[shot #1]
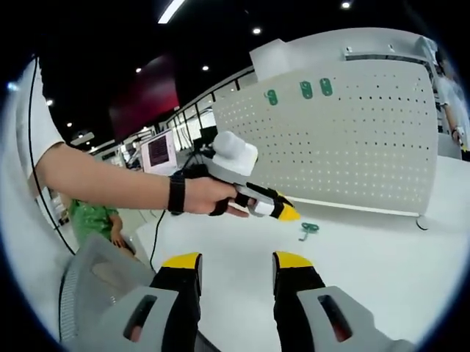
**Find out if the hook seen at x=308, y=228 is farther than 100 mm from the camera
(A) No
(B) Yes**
B

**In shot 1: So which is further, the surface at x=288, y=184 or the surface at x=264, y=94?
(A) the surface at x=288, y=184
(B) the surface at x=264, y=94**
A

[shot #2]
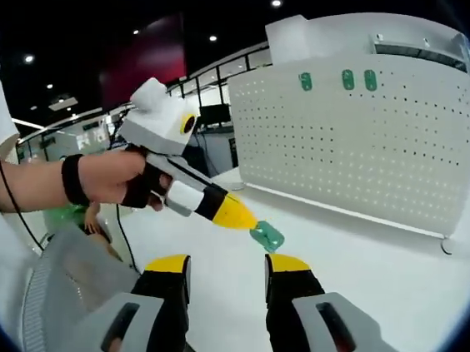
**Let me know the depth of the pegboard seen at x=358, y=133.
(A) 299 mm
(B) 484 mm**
A

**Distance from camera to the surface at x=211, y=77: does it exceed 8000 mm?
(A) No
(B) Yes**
A

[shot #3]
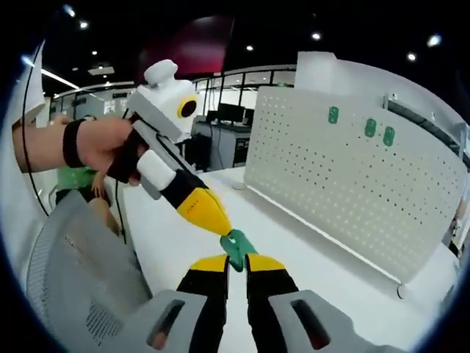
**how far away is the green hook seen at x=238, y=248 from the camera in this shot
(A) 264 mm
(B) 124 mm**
B

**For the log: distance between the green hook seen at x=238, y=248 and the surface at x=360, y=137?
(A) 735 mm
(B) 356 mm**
B

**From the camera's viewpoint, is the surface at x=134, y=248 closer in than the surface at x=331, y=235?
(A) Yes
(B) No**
A

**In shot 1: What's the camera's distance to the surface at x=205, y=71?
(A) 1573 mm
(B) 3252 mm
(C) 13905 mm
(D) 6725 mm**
B

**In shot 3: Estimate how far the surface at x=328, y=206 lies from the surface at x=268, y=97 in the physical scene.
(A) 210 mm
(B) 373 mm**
B

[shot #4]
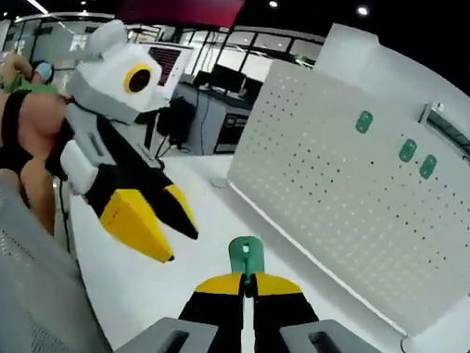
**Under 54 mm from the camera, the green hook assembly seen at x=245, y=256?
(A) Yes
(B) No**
B

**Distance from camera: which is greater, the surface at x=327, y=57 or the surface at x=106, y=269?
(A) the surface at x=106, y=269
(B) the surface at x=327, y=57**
B

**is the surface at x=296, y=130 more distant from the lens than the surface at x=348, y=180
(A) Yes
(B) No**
A

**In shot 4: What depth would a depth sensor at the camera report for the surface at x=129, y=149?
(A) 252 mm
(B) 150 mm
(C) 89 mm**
B

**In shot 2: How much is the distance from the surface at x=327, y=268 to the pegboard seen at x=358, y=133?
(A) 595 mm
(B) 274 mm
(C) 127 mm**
B

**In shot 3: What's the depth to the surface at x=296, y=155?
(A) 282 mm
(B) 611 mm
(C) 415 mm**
C

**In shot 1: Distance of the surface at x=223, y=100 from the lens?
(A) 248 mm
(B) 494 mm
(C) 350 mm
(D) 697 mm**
B

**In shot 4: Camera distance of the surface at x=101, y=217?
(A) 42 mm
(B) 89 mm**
B

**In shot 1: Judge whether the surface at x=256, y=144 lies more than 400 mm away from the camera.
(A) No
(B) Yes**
B

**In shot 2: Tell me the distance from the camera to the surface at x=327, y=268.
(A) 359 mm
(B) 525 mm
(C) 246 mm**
C

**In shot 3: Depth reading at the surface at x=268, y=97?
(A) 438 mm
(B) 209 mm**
A

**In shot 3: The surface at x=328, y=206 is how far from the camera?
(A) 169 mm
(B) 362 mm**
B

